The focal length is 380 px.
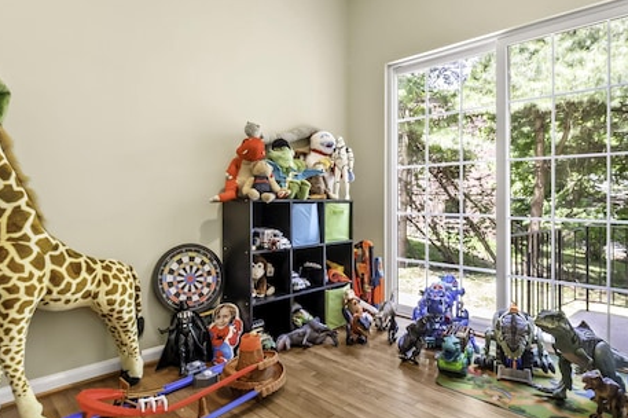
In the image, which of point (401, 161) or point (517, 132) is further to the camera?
point (401, 161)

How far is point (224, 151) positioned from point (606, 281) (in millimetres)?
2503

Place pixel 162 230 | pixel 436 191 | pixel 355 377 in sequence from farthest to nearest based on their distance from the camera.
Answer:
pixel 436 191 > pixel 162 230 > pixel 355 377

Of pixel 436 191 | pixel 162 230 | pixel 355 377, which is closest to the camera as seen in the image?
pixel 355 377

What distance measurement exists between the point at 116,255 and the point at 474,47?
105 inches

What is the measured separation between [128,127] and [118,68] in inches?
12.2

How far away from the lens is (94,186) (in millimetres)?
2129

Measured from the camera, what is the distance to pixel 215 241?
2583mm

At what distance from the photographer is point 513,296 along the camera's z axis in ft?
8.18

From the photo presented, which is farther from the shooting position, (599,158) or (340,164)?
(340,164)

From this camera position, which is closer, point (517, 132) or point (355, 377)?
point (355, 377)

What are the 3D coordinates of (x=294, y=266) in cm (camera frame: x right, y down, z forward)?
(-13, 44, 293)

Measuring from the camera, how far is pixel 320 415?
1.64 metres

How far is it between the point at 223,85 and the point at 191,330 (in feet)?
5.05

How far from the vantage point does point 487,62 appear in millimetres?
2628

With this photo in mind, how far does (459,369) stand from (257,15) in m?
2.63

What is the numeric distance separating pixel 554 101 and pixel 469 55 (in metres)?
0.71

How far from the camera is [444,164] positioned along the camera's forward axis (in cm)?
287

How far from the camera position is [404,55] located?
9.85 feet

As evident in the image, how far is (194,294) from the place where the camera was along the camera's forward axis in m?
2.40

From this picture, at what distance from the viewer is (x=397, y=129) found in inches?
124

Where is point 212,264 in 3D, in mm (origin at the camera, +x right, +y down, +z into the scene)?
(-625, 356, 2482)

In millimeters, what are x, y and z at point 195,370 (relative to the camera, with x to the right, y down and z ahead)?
(-608, 851, 2059)
